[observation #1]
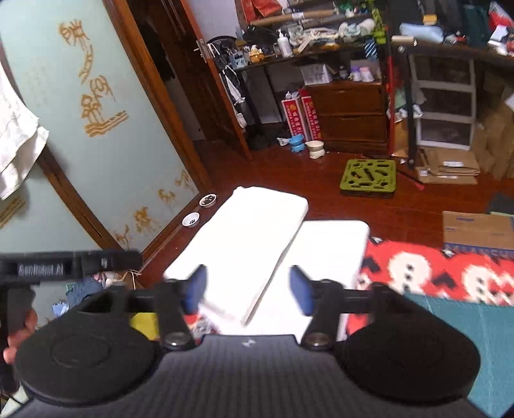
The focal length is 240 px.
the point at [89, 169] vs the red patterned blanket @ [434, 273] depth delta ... 82.2 centimeters
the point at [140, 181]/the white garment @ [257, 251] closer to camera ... the white garment @ [257, 251]
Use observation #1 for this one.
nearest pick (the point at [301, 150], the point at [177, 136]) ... the point at [177, 136]
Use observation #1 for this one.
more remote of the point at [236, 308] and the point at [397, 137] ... the point at [397, 137]
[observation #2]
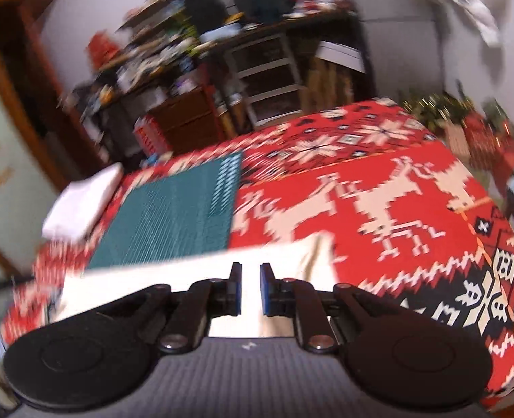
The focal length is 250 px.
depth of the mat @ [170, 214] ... 41.9 centimeters
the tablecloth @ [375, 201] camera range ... 28.1 centimeters
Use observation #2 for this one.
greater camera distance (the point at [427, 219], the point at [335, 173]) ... the point at [335, 173]
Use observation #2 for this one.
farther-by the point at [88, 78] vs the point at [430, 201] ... 157.3 centimeters
